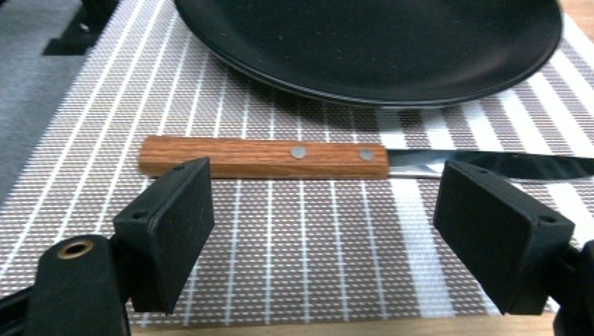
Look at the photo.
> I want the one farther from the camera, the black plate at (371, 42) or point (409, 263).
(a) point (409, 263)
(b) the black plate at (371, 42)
b
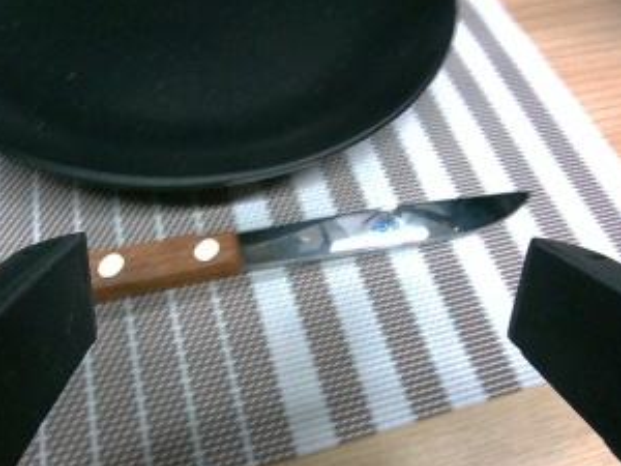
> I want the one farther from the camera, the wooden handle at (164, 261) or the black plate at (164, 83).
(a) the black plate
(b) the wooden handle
a
